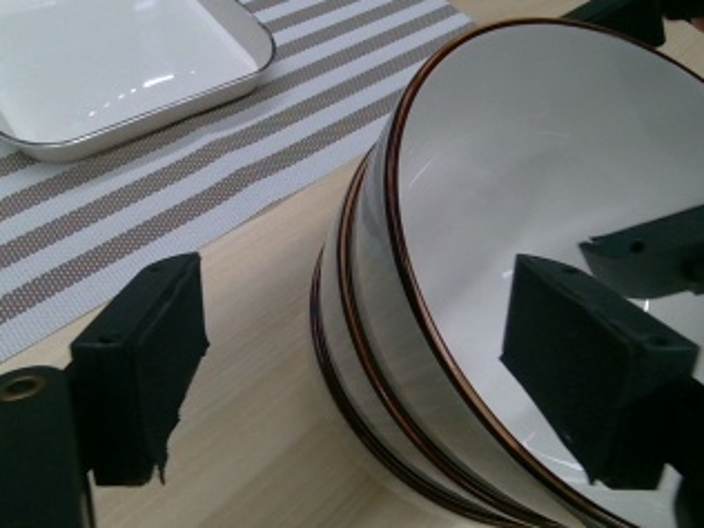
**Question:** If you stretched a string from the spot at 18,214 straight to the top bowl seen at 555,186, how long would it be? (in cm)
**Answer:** Approximately 21.6 centimeters

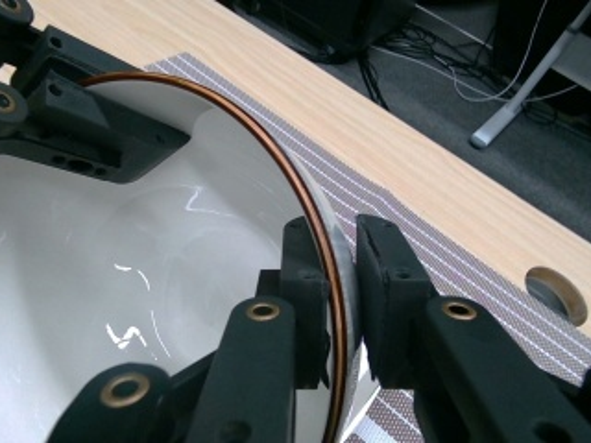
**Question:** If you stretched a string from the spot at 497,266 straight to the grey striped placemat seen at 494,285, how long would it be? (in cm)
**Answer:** Approximately 2.0 centimeters

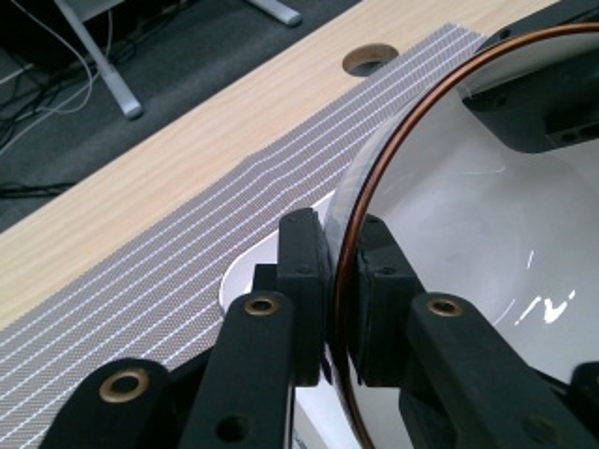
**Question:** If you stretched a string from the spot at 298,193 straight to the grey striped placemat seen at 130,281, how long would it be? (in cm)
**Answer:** Approximately 13.0 centimeters

